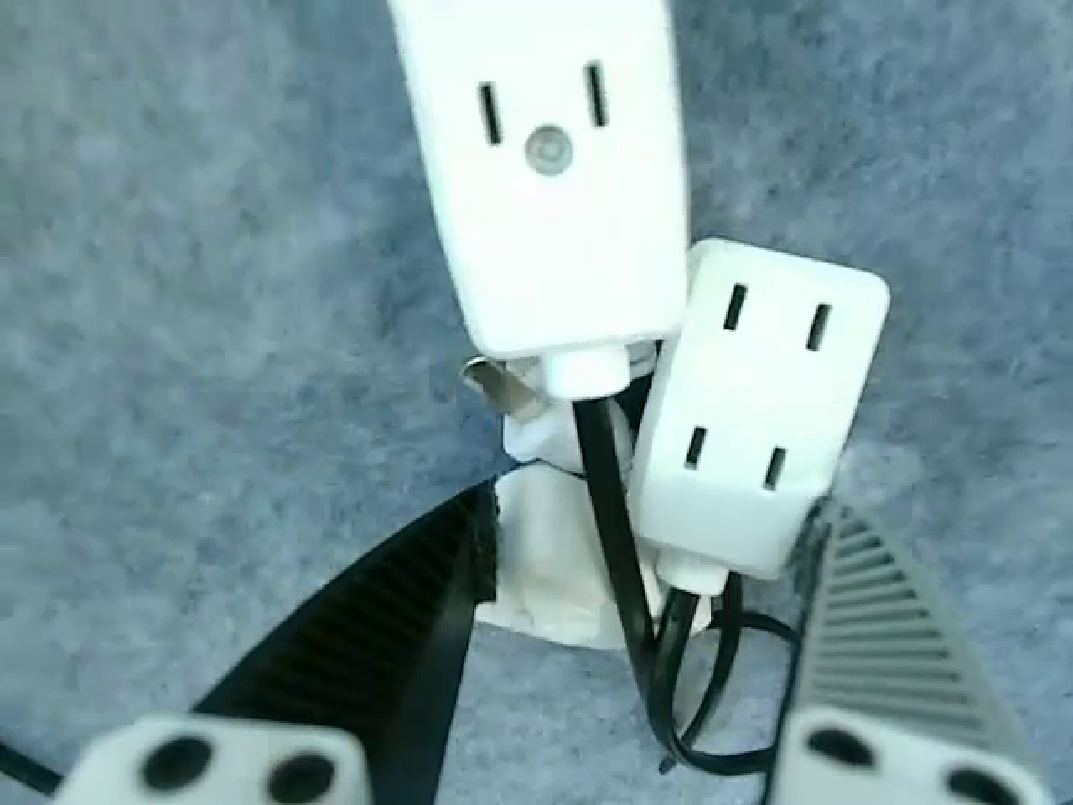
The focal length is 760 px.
The physical width of the small outlet block at pixel (755, 403) comes out to 3.0 centimeters.
In the real world, the longest dimension of the small outlet block at pixel (755, 403) is about 5.0 centimeters.
Of the big outlet block at pixel (544, 166) and the small outlet block at pixel (755, 403), the shallower in depth is the big outlet block.
The distance of the white plug at pixel (544, 569) from the small outlet block at pixel (755, 403) is about 4.5 centimeters.
The camera's distance to the white plug comes out to 13.0 centimeters.
